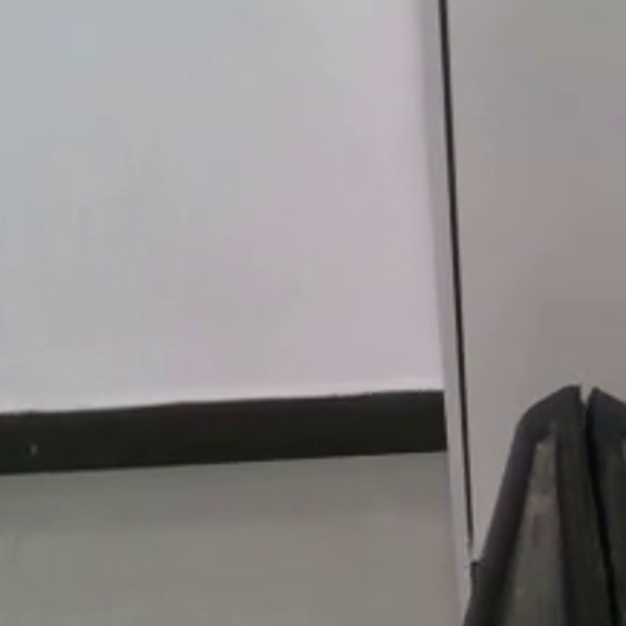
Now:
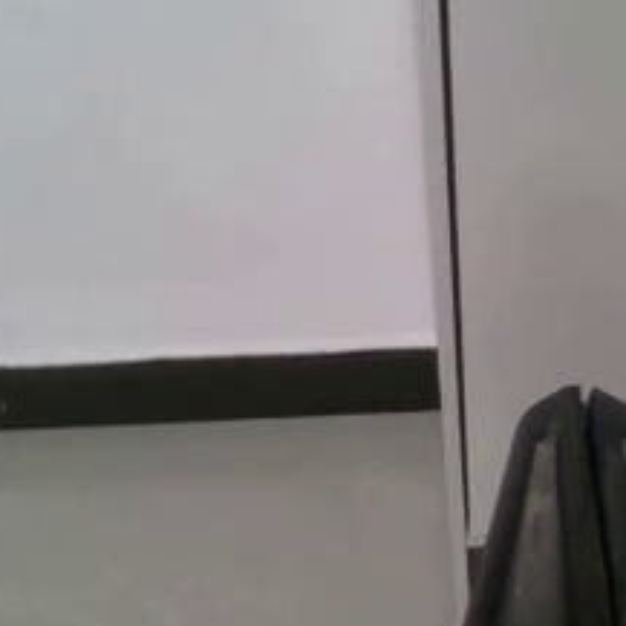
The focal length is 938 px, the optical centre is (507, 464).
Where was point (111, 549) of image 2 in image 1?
[133, 580]
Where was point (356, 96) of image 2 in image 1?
[365, 156]
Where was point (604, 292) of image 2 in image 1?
[590, 312]
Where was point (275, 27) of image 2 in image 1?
[293, 95]
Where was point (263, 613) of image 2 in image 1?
out of view
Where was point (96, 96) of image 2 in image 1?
[131, 159]
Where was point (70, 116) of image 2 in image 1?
[107, 177]
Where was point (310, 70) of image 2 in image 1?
[324, 133]
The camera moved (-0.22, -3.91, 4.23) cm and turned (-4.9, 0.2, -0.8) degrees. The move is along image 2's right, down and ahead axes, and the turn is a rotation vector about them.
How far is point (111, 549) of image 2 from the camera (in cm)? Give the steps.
Match in image 1: (133, 580)
Lens distortion: small
Without the rotation = (133, 580) rotated by (4.9, -0.2, 0.8) degrees = (131, 494)
Disparity in y = 494 - 549 = -55 px
Pixels from centre = 494 - 464 = 30 px
Depth = (focal length · move down - pixels from centre · move ahead) / disparity = (938 · (-3.91) - 30 · 4.23) / (-55) = (-3667.58 - 126.9) / (-55) = -3794.48 / (-55) = 69.0 cm
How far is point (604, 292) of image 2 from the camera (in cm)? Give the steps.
Match in image 1: (590, 312)
Lens distortion: small
Without the rotation = (590, 312) rotated by (4.9, -0.2, 0.8) degrees = (591, 230)
Disparity in y = 230 - 292 = -62 px
Pixels from centre = 230 - 464 = -234 px
Depth = (focal length · move down - pixels from centre · move ahead) / disparity = (938 · (-3.91) - (-234) · 4.23) / (-62) = (-3667.58 - (-989.82)) / (-62) = -2677.76 / (-62) = 43.2 cm
